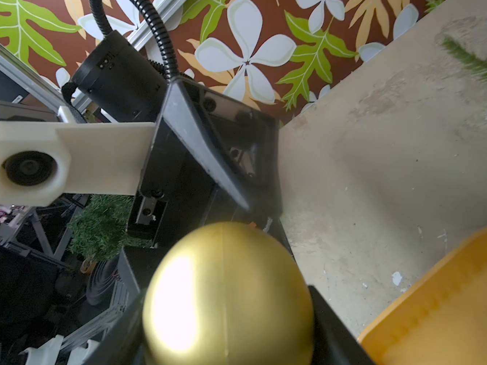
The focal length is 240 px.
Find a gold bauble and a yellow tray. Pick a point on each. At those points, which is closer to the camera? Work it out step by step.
Gold bauble: at (228, 311), depth ≈ 6.8 cm
Yellow tray: at (482, 320), depth ≈ 26.6 cm
Compare the depths: 6.8 < 26.6
Closer: gold bauble
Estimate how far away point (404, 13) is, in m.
0.647
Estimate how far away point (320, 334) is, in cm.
7.2
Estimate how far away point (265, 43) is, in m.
0.630
